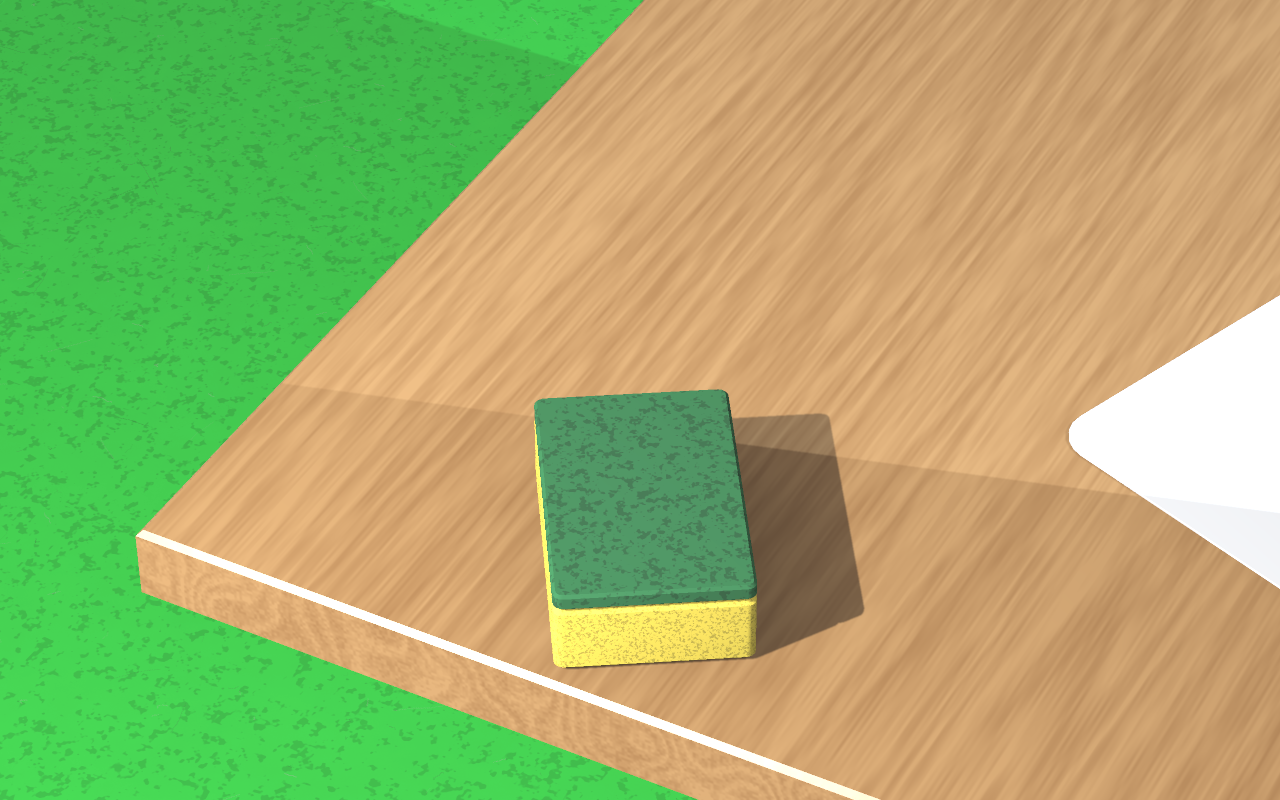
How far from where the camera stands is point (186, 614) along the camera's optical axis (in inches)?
99.63

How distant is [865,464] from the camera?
1.35 m

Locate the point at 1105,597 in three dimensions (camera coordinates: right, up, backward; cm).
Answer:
(15.1, -6.4, -130.4)

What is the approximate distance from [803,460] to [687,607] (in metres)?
0.11

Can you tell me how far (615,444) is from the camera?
131.4 cm

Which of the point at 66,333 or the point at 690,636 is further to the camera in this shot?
the point at 66,333

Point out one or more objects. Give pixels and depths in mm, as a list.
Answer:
- sponge [644,529]: 1282 mm

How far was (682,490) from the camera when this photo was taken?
4.253 ft

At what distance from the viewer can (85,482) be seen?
2.63 metres

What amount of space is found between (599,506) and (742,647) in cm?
6.5

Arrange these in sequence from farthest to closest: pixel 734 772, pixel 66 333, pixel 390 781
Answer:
1. pixel 66 333
2. pixel 390 781
3. pixel 734 772

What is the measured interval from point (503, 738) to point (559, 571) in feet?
3.90

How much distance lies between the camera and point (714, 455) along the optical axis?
131.0 cm

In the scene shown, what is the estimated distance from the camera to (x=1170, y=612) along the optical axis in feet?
4.26

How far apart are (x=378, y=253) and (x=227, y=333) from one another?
5.26 inches

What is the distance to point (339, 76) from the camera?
2.99 metres

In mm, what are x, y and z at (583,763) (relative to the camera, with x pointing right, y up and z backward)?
(-34, -219, -2427)

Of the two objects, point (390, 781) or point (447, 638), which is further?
point (390, 781)
